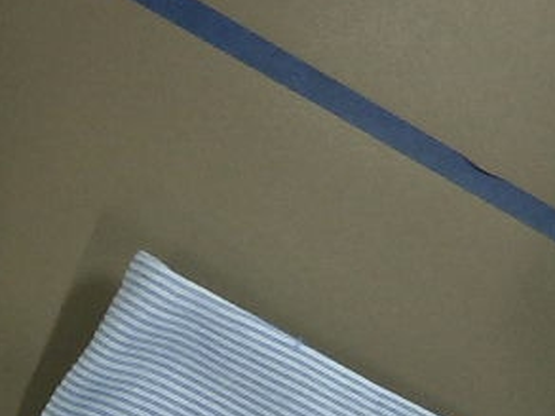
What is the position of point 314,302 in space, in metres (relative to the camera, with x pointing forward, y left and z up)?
(0.268, -0.011, -0.029)

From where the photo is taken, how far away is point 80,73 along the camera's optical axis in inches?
9.60

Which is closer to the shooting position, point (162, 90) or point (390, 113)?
point (162, 90)

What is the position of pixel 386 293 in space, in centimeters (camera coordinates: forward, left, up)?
(27.9, -3.4, -2.7)

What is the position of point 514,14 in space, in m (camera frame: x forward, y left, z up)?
(0.310, -0.077, 0.063)

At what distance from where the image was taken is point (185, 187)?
10.00 inches

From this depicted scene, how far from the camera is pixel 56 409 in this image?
0.743 ft

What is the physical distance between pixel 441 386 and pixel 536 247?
0.191 ft

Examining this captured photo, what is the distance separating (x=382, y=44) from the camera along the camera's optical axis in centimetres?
28.7

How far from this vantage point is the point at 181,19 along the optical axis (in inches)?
10.19

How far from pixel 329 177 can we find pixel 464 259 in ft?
0.18

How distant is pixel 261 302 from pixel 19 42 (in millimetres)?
100

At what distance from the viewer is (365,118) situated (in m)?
0.28

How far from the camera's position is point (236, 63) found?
0.27 m

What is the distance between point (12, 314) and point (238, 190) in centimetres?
7.5

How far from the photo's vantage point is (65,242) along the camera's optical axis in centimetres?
23.7

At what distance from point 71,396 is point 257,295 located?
0.209 ft

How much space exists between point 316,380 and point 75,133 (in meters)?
0.10

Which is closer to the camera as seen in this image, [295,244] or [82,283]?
[82,283]

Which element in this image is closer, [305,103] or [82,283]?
[82,283]

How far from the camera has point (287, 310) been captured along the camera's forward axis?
0.867ft
